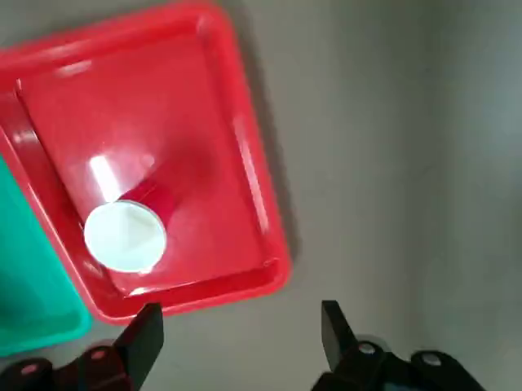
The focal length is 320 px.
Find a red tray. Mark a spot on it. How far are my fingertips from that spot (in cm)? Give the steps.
Where the fingertips would meet: at (244, 307), depth ≈ 15.6 cm
Red tray: at (134, 91), depth ≈ 33.9 cm
Forward = object depth - fingertip depth = 33.9 - 15.6 = 18.3 cm
Right of the fingertips ≈ -12.8 cm
Down from the fingertips ≈ -16.8 cm
Total distance = √(forward² + right² + down²) = √(18.3² + (-12.8)² + (-16.8)²) = 27.9 cm
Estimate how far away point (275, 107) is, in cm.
35.1
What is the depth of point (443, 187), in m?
0.391
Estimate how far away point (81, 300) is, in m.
0.393
